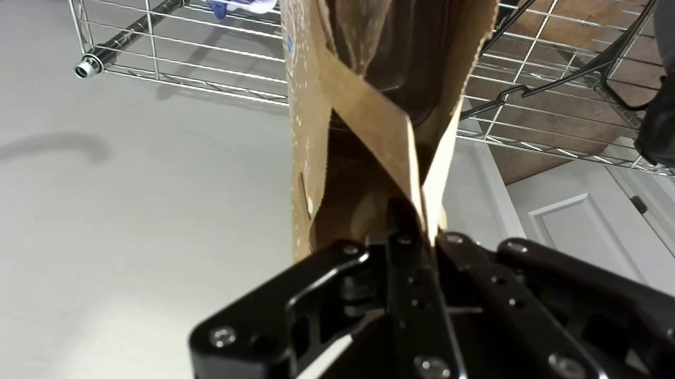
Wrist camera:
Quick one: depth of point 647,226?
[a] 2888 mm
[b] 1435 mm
b

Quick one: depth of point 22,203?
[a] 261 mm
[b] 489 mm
b

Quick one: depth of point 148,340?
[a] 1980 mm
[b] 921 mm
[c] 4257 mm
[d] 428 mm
d

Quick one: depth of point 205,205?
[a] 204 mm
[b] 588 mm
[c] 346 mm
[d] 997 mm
b

